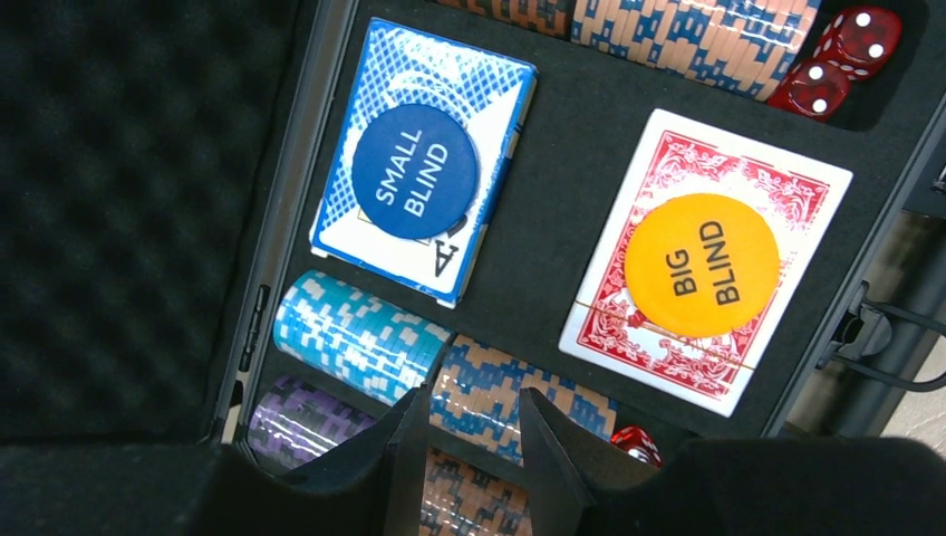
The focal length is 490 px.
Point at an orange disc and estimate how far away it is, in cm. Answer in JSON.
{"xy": [701, 262], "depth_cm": 16.8}
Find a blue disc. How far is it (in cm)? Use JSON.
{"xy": [415, 168], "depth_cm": 17.8}
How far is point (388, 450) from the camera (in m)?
0.086
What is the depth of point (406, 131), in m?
0.177
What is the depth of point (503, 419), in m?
0.181
